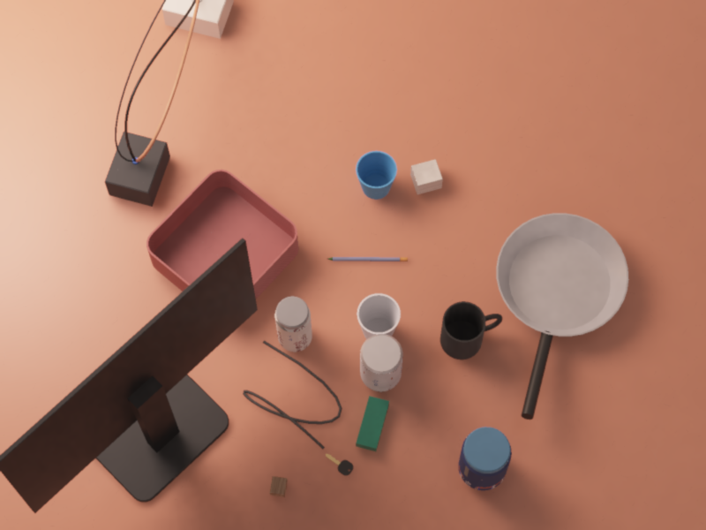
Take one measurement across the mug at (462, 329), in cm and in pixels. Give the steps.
True size ≈ 10.1 cm
Edge pixels: (445, 352), (479, 308)
Size in pixels = √((479 - 445)² + (352 - 308)²) = 56 px
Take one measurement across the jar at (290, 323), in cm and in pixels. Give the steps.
True size ≈ 6.0 cm
Edge pixels: (276, 325), (311, 322)
Size in pixels = √((311 - 276)² + (325 - 322)²) = 35 px
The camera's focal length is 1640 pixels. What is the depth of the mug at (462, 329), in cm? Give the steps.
Distance from the camera = focal length × true size / size in pixels = 1640 × 10.1 / 56 = 295.8 cm
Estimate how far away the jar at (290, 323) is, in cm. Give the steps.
Distance from the camera = focal length × true size / size in pixels = 1640 × 6.0 / 35 = 281.1 cm
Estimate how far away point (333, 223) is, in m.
3.059
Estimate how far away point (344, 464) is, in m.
2.885
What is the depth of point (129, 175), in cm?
302.6
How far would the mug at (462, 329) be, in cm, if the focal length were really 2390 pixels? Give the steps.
Distance from the camera = focal length × true size / size in pixels = 2390 × 10.1 / 56 = 431.1 cm
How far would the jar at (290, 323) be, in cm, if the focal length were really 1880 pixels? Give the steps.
Distance from the camera = focal length × true size / size in pixels = 1880 × 6.0 / 35 = 322.3 cm
